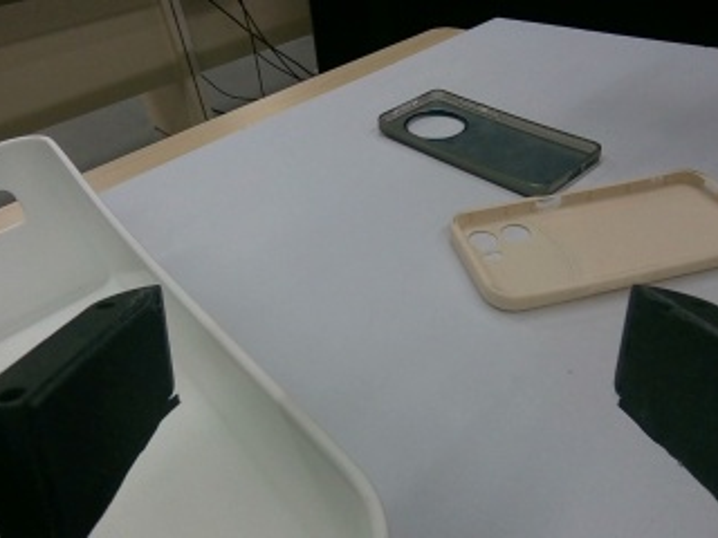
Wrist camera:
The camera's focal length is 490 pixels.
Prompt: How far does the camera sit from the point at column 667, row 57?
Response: Roughly 48.1 cm

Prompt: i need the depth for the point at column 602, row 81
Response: Roughly 45.6 cm

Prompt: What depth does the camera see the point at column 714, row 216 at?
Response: Roughly 29.7 cm

